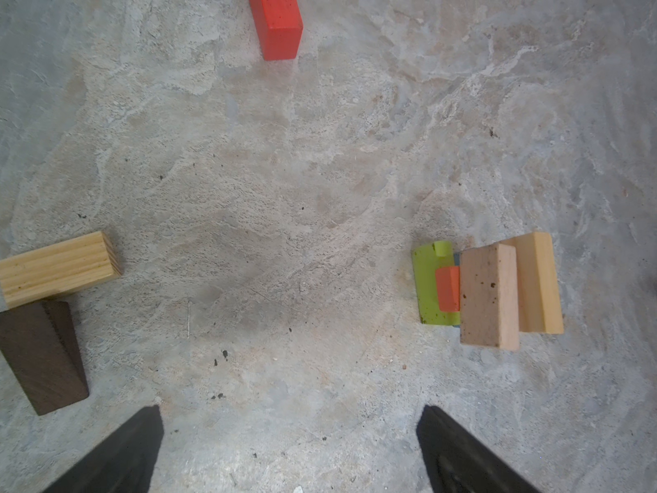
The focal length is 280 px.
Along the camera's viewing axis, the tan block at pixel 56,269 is 14.9 cm out.
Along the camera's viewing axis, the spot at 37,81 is 17.9 cm out.
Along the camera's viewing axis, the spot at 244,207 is 21.2 cm out.
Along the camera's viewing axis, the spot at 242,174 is 21.6 cm out.
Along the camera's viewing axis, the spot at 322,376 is 20.6 cm out.
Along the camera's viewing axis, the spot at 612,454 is 28.3 cm out.
